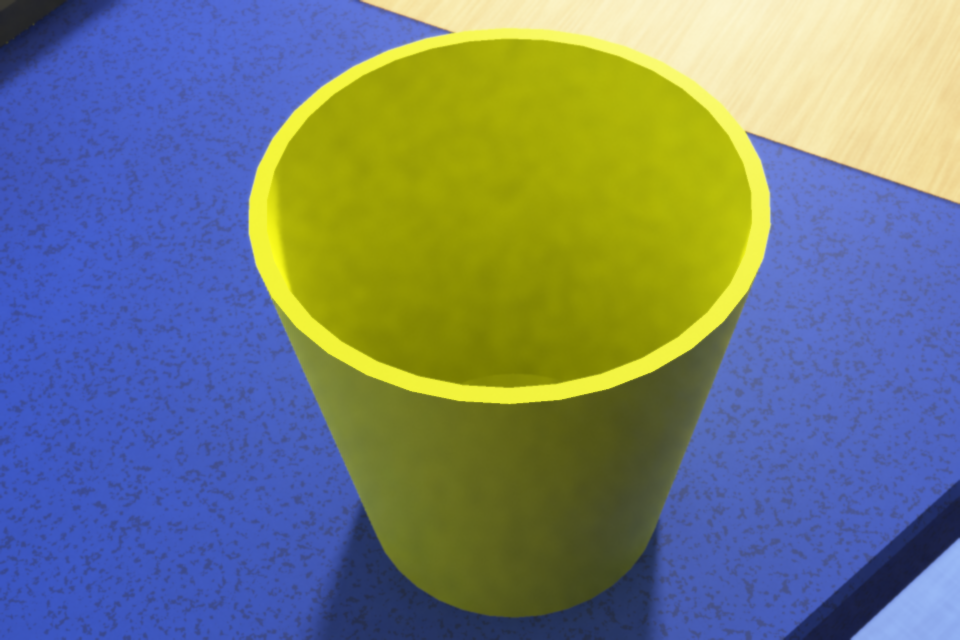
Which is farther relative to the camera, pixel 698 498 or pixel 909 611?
pixel 909 611

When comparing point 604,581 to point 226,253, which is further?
point 226,253

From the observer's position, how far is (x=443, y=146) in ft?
1.012

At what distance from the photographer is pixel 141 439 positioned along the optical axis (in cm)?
34.7

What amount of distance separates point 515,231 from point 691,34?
0.129 metres

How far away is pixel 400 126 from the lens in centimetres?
30.1

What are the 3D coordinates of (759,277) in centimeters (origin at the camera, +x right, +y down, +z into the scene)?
(6.5, -1.0, 37.2)

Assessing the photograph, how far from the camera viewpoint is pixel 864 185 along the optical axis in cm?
39.1

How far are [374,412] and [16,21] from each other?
227 mm

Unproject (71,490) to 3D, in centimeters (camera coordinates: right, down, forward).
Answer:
(-8.7, 3.6, 33.9)

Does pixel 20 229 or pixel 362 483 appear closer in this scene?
pixel 362 483

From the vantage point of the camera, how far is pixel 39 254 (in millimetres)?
383

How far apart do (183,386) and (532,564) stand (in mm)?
103

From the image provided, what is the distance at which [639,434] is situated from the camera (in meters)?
0.262

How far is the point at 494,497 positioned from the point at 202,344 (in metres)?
0.118

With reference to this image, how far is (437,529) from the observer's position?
0.940 feet

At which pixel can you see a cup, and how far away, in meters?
(511,279), 0.333 meters

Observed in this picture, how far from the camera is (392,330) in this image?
0.327 meters
